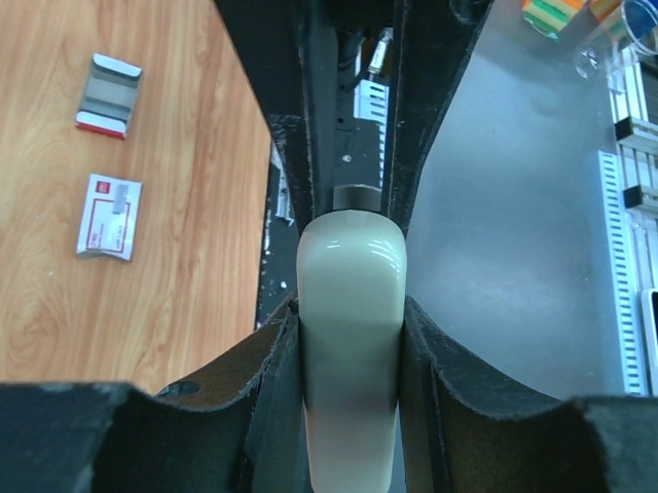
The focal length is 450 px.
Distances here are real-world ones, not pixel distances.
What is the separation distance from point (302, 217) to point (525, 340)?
1.501ft

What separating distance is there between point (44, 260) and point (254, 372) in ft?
1.122

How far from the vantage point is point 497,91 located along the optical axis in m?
0.571

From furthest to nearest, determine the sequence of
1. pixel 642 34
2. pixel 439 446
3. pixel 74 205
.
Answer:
pixel 642 34
pixel 74 205
pixel 439 446

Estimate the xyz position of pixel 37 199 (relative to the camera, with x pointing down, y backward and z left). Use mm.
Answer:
(-37, -364, 230)

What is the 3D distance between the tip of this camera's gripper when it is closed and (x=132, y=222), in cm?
28.2

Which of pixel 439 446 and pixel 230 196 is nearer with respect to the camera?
pixel 439 446

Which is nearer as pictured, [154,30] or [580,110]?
[154,30]

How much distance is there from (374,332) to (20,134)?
0.383 m

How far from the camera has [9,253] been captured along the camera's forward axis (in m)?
0.350

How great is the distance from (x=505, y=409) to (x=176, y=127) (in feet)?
1.355

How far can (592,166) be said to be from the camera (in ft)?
1.989

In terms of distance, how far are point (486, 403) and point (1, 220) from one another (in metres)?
0.399

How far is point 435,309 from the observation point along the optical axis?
1.523 feet

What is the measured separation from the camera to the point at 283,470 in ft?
0.301

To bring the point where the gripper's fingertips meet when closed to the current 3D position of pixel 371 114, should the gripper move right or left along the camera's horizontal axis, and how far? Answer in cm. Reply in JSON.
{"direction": "right", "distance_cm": 4.0}

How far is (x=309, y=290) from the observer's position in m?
0.110

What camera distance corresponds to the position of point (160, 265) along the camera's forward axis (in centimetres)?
38.4

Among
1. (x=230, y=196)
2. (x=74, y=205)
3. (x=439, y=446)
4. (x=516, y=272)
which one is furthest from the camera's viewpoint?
(x=516, y=272)

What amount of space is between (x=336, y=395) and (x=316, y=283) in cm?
3.6

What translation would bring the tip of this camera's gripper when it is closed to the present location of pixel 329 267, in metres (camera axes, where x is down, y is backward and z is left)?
(-0.014, 0.043, 0.008)

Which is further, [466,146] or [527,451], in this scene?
[466,146]

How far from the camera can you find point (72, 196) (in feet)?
1.225

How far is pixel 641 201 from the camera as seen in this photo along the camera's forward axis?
596 millimetres

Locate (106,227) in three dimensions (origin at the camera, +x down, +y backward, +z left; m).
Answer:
(-0.015, -0.366, 0.177)

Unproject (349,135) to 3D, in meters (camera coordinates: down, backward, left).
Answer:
(-0.118, -0.472, -0.022)

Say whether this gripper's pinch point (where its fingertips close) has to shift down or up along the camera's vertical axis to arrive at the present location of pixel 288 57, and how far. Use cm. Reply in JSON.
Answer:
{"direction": "up", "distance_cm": 5.8}
